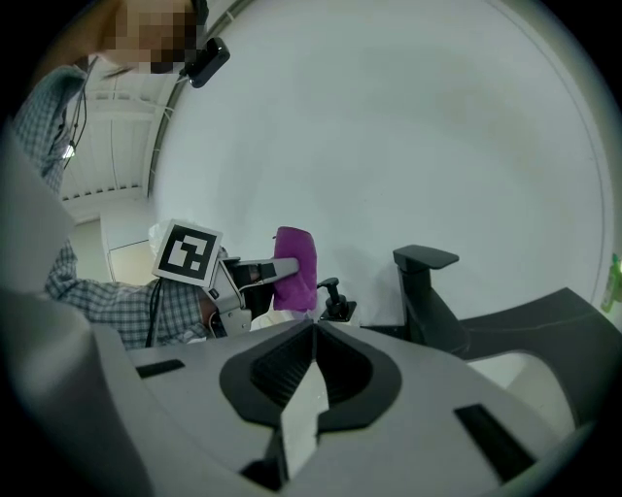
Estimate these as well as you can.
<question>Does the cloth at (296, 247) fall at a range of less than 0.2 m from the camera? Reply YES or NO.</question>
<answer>NO</answer>
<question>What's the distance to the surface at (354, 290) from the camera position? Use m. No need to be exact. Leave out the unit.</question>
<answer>0.31</answer>
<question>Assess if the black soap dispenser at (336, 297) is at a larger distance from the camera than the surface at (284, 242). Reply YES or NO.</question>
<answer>YES</answer>
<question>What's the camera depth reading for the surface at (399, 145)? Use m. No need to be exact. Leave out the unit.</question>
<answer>0.20</answer>
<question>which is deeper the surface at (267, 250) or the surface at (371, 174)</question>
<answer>surface at (267, 250)</answer>
